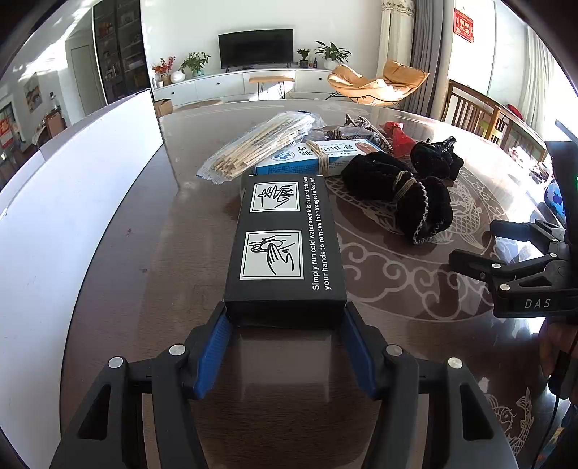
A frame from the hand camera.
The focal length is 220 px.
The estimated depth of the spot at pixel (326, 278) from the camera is one hundred millimetres.
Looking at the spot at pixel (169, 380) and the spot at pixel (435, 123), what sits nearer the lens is the spot at pixel (169, 380).
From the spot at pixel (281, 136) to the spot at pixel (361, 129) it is one hundred fifteen millimetres.
